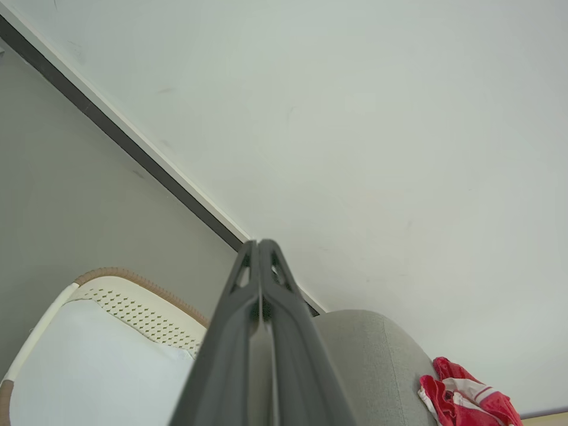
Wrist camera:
Of the surface at (23,212) and the surface at (13,287), the more distant from the viewpoint is the surface at (23,212).
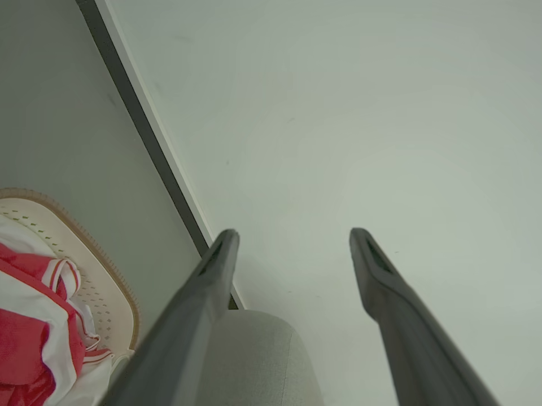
Of the surface at (516,27) and the surface at (442,185), the more distant from the viewpoint is the surface at (442,185).
